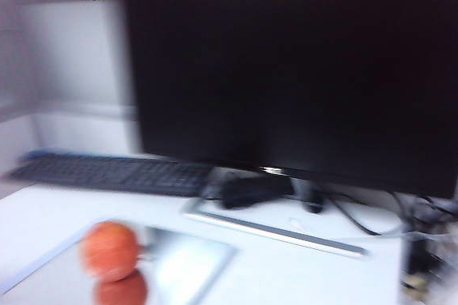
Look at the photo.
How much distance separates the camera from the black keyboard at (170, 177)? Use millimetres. It's roughly 716 millimetres from the lens.
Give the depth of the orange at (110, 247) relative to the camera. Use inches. The orange at (110, 247) sits about 17.6 inches away.
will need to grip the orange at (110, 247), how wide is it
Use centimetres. Around 7.1 centimetres across.
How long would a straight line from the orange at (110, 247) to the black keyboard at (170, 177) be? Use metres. Close to 0.285 metres.
